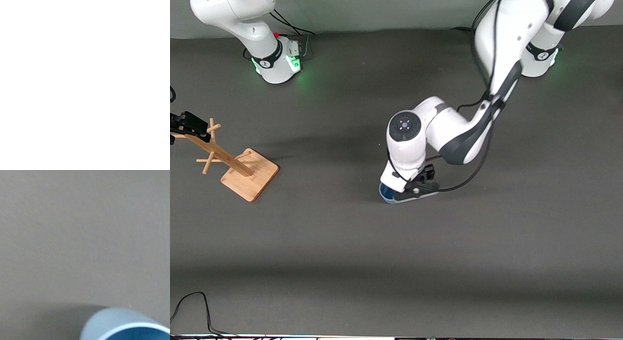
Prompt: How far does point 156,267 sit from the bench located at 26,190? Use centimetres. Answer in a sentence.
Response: The vector from the bench located at 26,190 to point 156,267 has a length of 14.4 cm.

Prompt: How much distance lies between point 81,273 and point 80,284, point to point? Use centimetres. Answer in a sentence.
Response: The Euclidean distance from point 81,273 to point 80,284 measures 1.0 cm.

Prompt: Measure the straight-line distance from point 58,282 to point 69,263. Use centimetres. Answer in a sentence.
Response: Point 69,263 lies at a distance from point 58,282 of about 2.1 cm.

